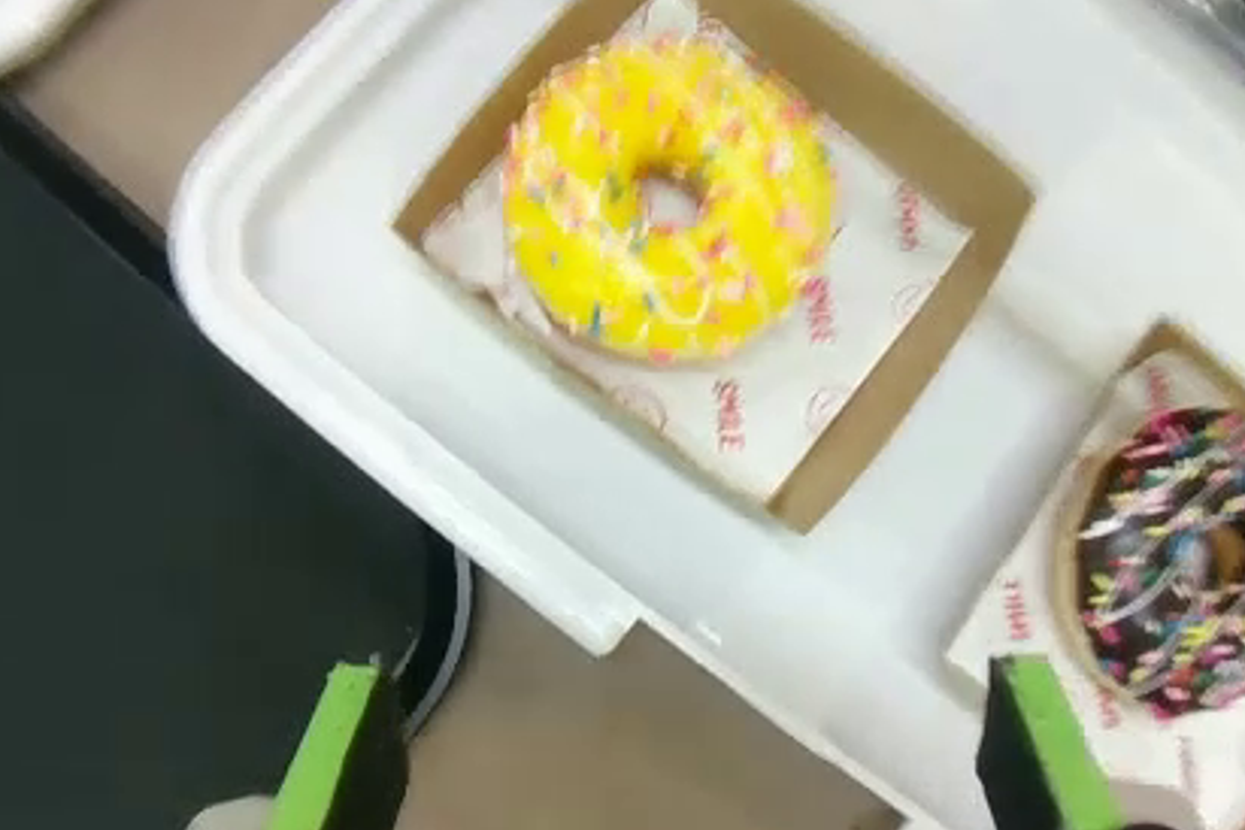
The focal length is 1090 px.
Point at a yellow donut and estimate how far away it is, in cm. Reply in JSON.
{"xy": [680, 110], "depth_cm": 29.8}
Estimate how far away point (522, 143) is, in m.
0.295
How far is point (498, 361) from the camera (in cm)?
31.4
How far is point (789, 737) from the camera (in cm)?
30.7
